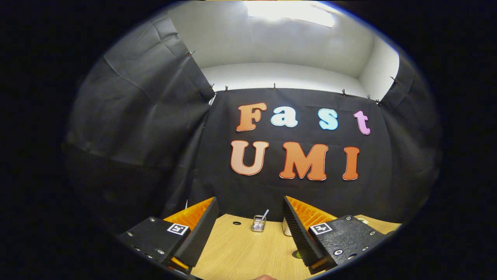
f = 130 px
How far is the black cloth wall at (302, 190) from the spot at (280, 178)?
~18.8 cm
How far is the spot at (177, 202) from where the picture was taken?
~73.0 cm
What's the additional depth of the spot at (261, 122) compared with the spot at (280, 178)?
~22.8 cm
How far does the camera sit from the spot at (270, 106)?
~113.3 cm
Guess how far the black cloth wall at (302, 190) is from the lens.
~77.2 cm
What's the distance to the spot at (332, 159) from the camera position?
~80.6 cm
For the log: distance between the spot at (319, 102) and the spot at (332, 159)?
~64.9 cm
Length of the straight line joining the spot at (228, 141) and the spot at (261, 122)?
~33.4 cm
